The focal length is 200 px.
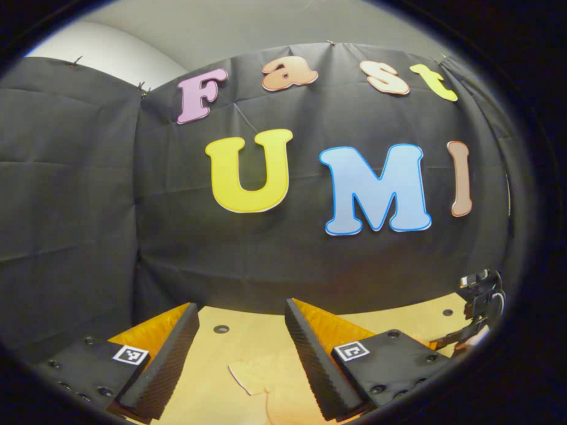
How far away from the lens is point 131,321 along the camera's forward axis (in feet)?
2.235

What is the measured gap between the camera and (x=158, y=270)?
2.678ft

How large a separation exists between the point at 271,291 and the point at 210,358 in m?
0.375

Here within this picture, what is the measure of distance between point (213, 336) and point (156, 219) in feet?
2.177

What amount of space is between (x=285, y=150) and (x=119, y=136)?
0.929 m

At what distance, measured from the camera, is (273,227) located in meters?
0.696

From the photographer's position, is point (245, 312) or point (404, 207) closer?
point (404, 207)

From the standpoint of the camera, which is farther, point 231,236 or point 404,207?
point 231,236

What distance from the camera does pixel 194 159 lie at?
2.479 feet

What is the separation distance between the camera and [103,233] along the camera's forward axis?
0.638 meters

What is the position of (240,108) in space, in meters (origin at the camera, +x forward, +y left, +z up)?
(0.706, 0.156, 0.497)

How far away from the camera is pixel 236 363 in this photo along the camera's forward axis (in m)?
0.412

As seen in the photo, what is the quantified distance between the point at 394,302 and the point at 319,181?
0.638 metres

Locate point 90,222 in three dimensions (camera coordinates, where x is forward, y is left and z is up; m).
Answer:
(0.571, 0.866, -0.050)

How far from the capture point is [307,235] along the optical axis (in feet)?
2.221

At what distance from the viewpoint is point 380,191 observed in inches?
24.24

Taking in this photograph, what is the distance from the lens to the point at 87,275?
50.9 centimetres

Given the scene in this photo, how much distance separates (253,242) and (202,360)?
0.516 metres

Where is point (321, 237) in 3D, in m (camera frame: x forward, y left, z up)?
(0.669, -0.132, -0.095)

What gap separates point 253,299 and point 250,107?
90.3 centimetres
